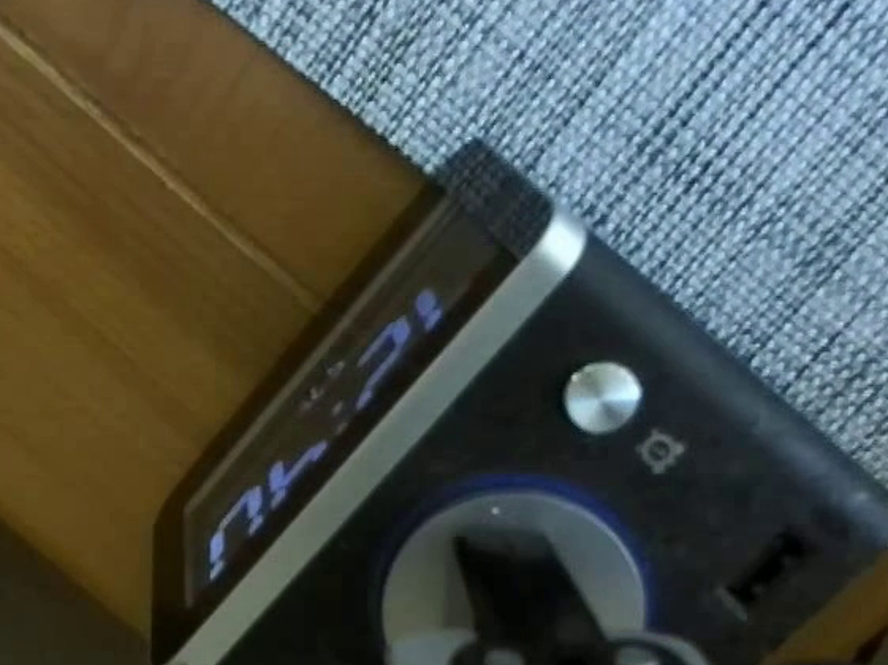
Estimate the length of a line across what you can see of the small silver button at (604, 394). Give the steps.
Real size ≈ 1.1 cm
Edges: (569, 416), (635, 376)
Apparent size = √((635 - 569)² + (416 - 376)²) = 77 px
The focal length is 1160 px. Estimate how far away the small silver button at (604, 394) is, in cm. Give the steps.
Distance from the camera = focal length × real size / apparent size = 1160 × 1.1 / 77 = 16.6 cm
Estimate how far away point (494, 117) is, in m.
0.218
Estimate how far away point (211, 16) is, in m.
0.219
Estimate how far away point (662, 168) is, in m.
0.217
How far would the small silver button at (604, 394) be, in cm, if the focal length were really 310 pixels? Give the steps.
Distance from the camera = focal length × real size / apparent size = 310 × 1.1 / 77 = 4.4 cm
